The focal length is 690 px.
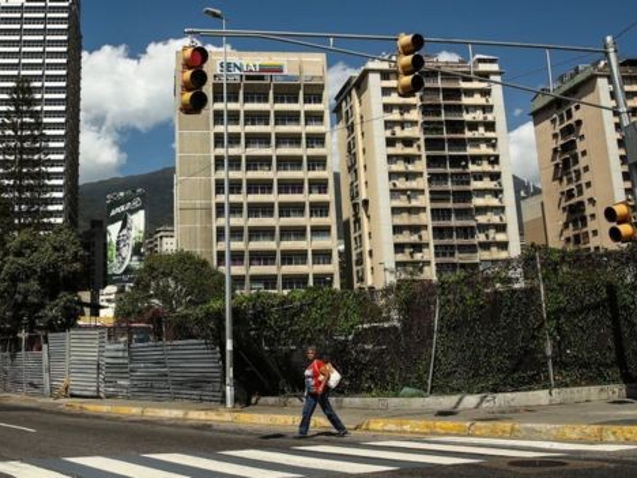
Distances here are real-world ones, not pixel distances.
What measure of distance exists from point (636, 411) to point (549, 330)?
9.47ft

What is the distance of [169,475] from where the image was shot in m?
7.71

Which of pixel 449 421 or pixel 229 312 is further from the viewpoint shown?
pixel 229 312

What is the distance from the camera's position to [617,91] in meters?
12.7

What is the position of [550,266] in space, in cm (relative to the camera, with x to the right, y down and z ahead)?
(488, 57, 1482)

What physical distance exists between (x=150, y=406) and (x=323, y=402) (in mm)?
9306

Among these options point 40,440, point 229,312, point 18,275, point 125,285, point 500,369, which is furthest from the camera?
point 125,285

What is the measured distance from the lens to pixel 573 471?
7.39 m

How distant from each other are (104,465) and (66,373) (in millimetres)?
20030

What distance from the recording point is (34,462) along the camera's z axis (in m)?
9.12

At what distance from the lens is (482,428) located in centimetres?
1159

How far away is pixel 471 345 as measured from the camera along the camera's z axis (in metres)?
14.7

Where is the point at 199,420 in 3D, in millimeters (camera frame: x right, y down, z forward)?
(-2911, 4422, 16851)

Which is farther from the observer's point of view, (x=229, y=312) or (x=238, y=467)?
(x=229, y=312)

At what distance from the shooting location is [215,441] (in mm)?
11449

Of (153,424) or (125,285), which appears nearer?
(153,424)

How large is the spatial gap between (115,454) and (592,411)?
8.07m

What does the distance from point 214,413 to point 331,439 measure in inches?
235

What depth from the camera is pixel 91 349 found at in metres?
25.5

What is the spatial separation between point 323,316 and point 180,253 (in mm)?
52301

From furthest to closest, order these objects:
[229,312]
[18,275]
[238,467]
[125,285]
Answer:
[125,285] > [18,275] > [229,312] > [238,467]

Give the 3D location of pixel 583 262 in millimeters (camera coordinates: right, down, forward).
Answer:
(5630, 493, 15015)

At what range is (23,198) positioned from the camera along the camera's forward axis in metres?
62.0
